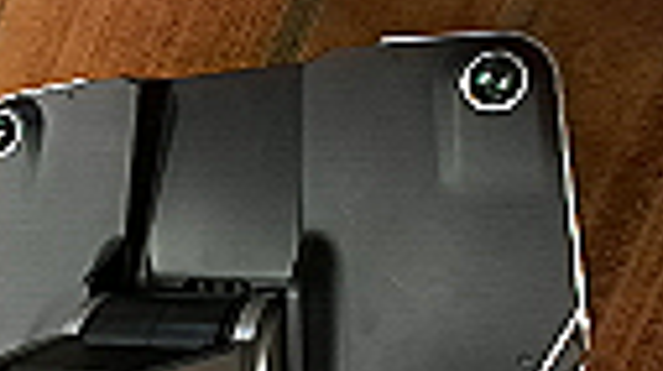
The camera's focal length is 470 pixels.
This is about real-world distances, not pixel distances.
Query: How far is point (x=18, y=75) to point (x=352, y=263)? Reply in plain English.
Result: The real-world distance between point (x=18, y=75) and point (x=352, y=263) is approximately 81.0cm.
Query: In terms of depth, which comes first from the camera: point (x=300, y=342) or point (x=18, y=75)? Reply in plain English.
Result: Of point (x=300, y=342) and point (x=18, y=75), the one in front from the camera's view is point (x=300, y=342).
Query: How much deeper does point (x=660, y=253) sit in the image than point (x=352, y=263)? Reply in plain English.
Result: With point (x=352, y=263) set to zero depth, point (x=660, y=253) sits at 20.5cm.
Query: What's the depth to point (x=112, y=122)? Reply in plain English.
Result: Point (x=112, y=122) has a depth from the camera of 51.1cm.
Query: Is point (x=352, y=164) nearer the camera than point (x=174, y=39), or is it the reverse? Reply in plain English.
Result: Depth-wise, of point (x=352, y=164) and point (x=174, y=39), the nearer is point (x=352, y=164).
